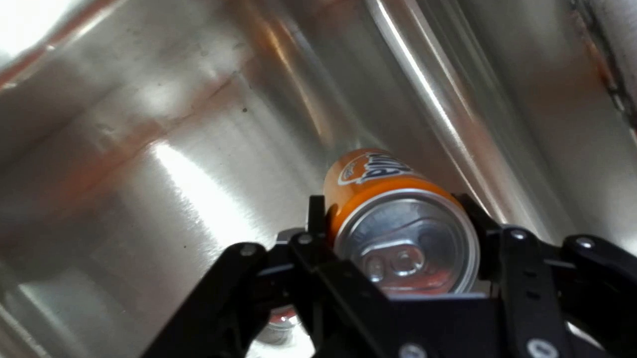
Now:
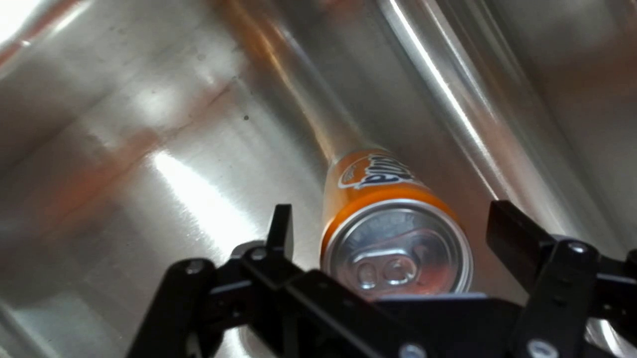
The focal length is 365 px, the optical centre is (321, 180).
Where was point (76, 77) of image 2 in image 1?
[92, 72]
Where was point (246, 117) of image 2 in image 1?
[244, 109]
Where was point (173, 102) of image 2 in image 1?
[177, 94]
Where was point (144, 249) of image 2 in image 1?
[146, 230]
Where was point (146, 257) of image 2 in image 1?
[149, 237]
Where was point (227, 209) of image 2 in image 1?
[225, 194]
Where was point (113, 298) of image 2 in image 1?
[117, 275]
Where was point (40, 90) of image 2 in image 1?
[61, 84]
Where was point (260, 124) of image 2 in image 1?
[258, 116]
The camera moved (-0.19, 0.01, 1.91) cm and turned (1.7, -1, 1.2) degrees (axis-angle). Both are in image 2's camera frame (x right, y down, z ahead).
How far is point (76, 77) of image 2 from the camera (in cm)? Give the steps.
Match in image 1: (92, 72)
Lens distortion: small
Without the rotation = (92, 72) rotated by (-1.7, 1, -1.2) degrees = (101, 89)
Parallax in x = 101 - 76 = 25 px
Pixels from centre = 101 - 321 = -220 px
Depth = (focal length · move right - pixels from centre · move ahead) / parallax = (365 · (-0.19) - (-220) · 1.91) / 25 = (-69.35 - (-420.2)) / 25 = 350.85 / 25 = 14.0 cm
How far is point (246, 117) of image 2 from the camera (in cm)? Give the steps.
Match in image 1: (244, 109)
Lens distortion: small
Without the rotation = (244, 109) rotated by (-1.7, 1, -1.2) degrees = (250, 122)
Parallax in y = 122 - 117 = 5 px, too small to triangulate
Depth ≈ 21.0 cm
